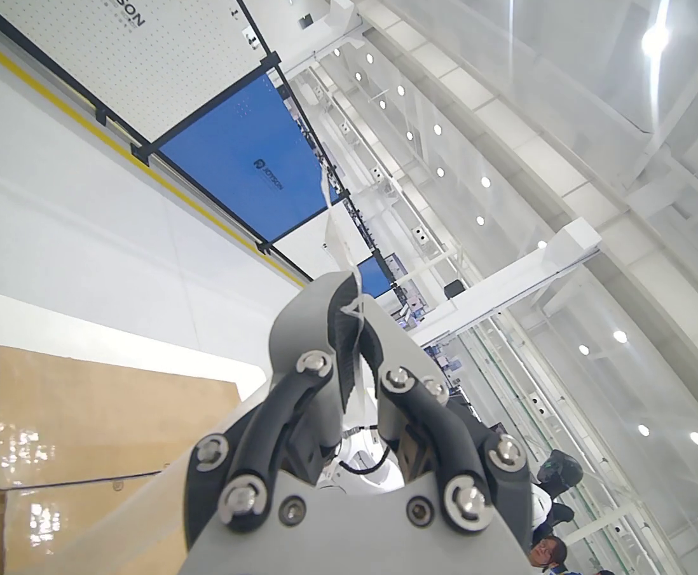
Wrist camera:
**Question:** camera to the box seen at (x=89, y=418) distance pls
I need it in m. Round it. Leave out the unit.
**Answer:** 0.3

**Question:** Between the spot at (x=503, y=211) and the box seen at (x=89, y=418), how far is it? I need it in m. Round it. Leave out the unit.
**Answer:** 6.9

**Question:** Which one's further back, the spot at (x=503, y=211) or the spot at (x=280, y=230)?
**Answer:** spot at (x=503, y=211)

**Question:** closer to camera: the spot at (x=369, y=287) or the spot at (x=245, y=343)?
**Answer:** spot at (x=245, y=343)

